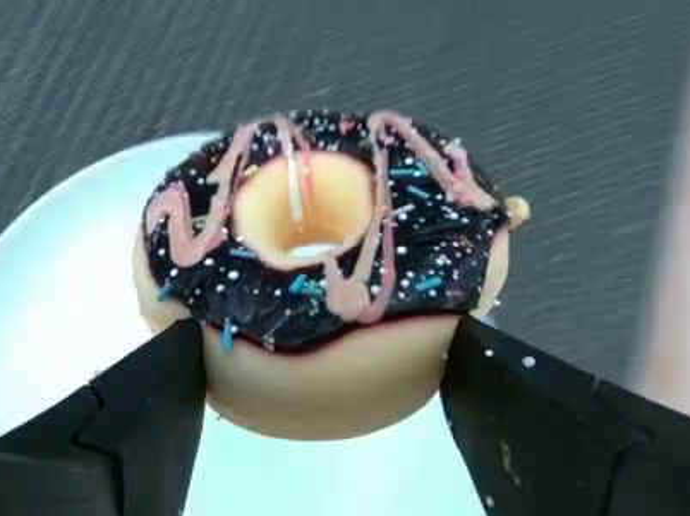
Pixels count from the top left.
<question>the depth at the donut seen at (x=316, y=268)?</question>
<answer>9.8 centimeters</answer>
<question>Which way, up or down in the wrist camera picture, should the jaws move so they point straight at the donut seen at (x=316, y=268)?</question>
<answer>up</answer>
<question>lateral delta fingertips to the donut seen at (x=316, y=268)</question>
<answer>left by 0.1 centimeters</answer>
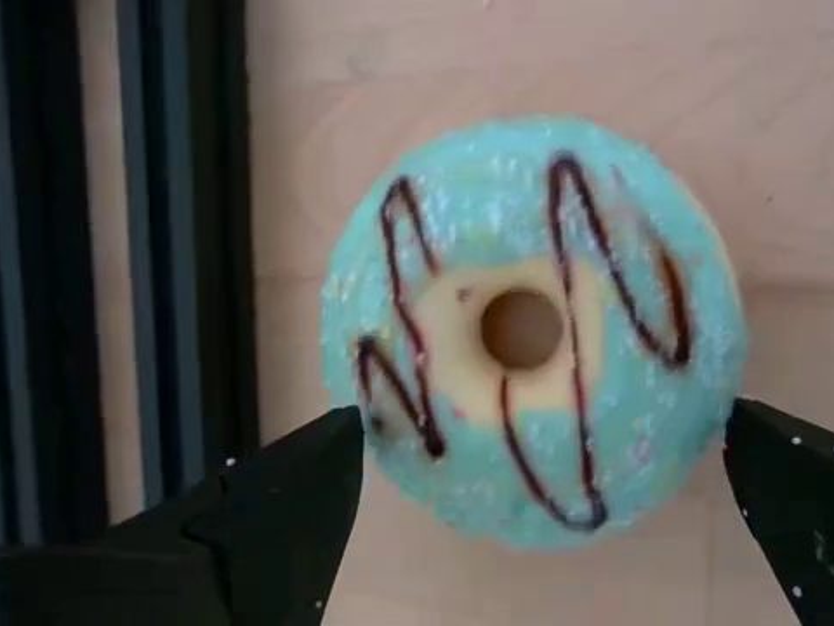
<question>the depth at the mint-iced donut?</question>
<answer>10.6 centimeters</answer>
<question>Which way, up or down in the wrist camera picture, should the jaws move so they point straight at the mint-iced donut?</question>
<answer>up</answer>
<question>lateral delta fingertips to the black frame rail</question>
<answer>left by 9.1 centimeters</answer>
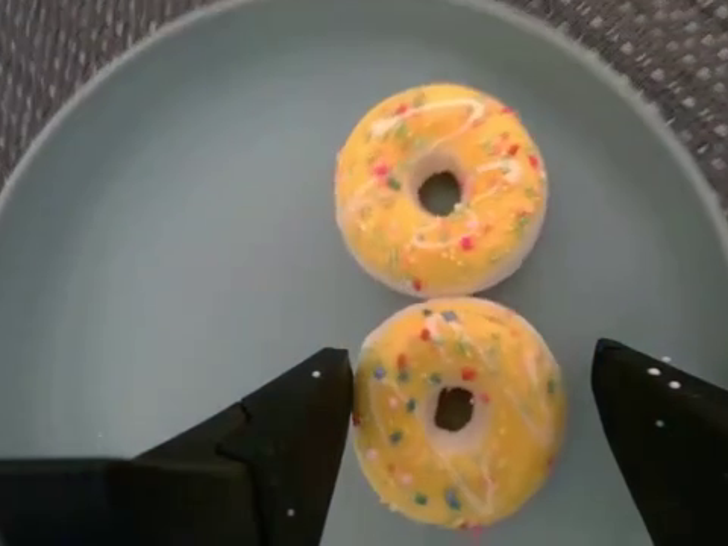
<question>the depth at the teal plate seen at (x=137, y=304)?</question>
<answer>12.8 centimeters</answer>
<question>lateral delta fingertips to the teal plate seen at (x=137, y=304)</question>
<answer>left by 8.6 centimeters</answer>
